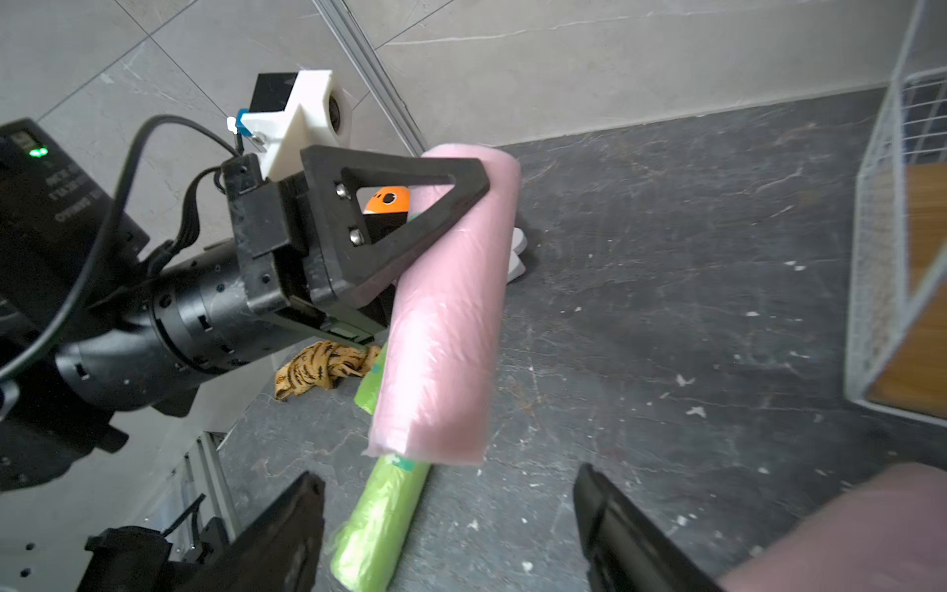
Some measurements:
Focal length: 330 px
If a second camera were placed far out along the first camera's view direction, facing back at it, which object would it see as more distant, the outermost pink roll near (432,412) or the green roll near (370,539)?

the outermost pink roll

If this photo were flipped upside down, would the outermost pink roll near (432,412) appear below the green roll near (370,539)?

yes

